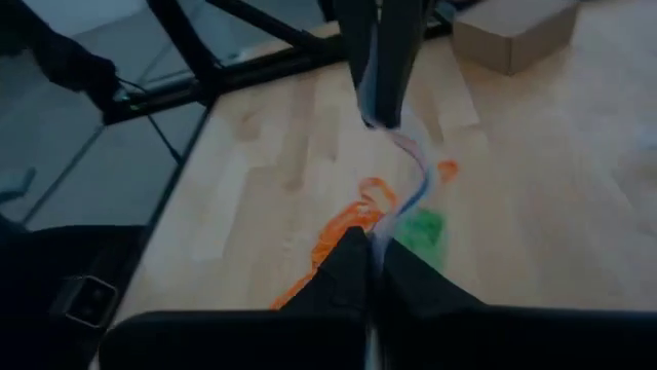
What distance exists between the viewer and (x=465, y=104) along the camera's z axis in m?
0.411

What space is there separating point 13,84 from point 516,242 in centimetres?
517.6

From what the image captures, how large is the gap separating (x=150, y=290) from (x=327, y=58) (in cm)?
44.6

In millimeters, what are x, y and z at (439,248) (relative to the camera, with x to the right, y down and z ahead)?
(98, 55, 297)

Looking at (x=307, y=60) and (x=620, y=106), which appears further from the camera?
(x=307, y=60)

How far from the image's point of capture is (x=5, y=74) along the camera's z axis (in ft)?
13.658

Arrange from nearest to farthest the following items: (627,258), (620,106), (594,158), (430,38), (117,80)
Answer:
(627,258), (594,158), (620,106), (430,38), (117,80)

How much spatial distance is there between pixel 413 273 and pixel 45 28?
2.602 feet

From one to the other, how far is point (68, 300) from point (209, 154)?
0.262 metres

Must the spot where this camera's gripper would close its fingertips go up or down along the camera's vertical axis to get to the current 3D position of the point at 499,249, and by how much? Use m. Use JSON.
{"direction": "down", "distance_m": 0.034}

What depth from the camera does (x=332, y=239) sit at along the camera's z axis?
33.5cm

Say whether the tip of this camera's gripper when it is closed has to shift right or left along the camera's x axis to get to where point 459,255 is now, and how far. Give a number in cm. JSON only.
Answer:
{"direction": "right", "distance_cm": 10.1}

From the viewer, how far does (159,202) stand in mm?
478

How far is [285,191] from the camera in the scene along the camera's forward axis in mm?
407

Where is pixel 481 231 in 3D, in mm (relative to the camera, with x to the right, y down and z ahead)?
(135, 40, 295)

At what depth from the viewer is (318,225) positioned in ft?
1.170

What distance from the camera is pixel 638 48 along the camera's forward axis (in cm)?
38.3

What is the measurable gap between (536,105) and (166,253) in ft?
1.531

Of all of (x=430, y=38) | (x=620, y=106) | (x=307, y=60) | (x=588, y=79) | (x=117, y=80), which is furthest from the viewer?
(x=117, y=80)

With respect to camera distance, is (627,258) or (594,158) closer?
(627,258)

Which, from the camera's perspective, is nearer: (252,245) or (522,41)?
(252,245)

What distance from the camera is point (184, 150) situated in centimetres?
55.1

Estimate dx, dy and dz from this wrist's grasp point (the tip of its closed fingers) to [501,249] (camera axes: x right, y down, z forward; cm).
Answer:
(13.4, 3.4, 17.0)

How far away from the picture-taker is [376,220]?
33.4 centimetres

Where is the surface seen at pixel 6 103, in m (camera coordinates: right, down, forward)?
(-3.251, -0.836, 3.303)

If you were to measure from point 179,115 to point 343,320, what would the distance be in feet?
2.304

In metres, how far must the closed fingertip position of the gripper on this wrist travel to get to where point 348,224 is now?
0.234
